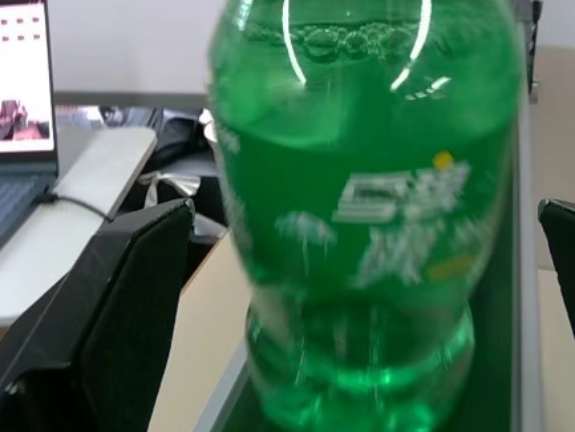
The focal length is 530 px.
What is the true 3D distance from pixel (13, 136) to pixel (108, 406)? That's roughly 0.718 m.
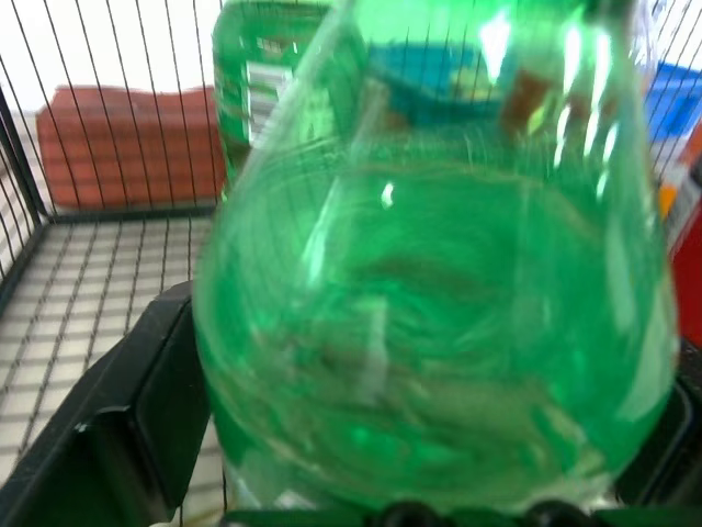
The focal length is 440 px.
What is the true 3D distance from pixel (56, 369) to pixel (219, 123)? That's roughly 0.117 m.
